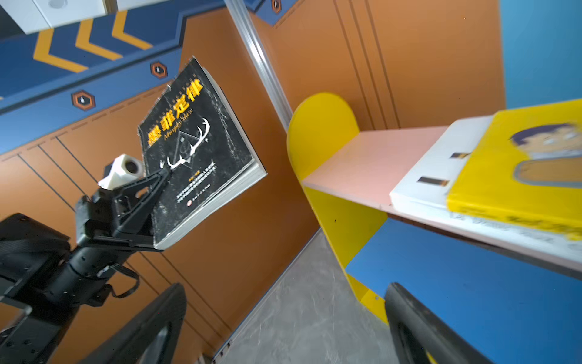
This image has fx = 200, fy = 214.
[request] Which has the larger depth value, the surface at (272, 73) or the surface at (85, 55)?
[reply] surface at (272, 73)
[request] Guess how far the surface at (370, 124) is from the lens. Measure in metres. Just the number.
[reply] 0.63
[request] How far is the surface at (520, 41) from where the picture was taken in metres? Just the number.
[reply] 0.35
[request] Is the camera more than 0.8 m away from the surface at (357, 137)? Write 1 for yes and 0 for no.
[reply] 0
[request] what depth is the surface at (280, 46) at
Measure in metres. Just the number.
[reply] 0.71
[request] What depth would a depth sensor at the camera report for the surface at (209, 239) in metres? Just the number.
[reply] 0.69
[request] Please compute the straight-line distance between the surface at (357, 137) and the surface at (209, 239). Measure in metres. Just the number.
[reply] 0.56
[request] What is the direct line distance between the surface at (272, 73) and the surface at (85, 55) in metres? Just the number.
[reply] 0.54
